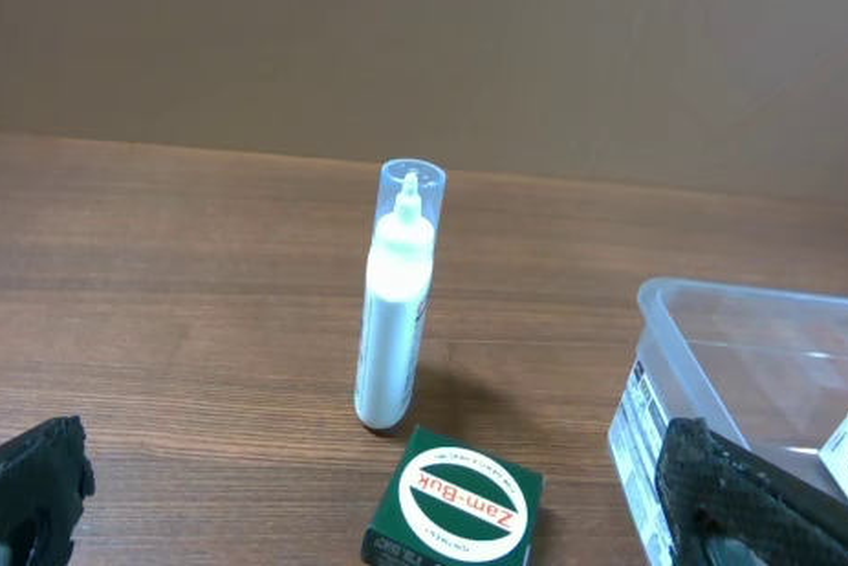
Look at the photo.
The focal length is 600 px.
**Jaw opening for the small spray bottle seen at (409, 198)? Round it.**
1 inch

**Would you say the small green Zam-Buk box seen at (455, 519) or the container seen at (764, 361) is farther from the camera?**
the container

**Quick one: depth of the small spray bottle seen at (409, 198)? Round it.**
11 inches

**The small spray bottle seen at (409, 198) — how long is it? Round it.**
6 inches

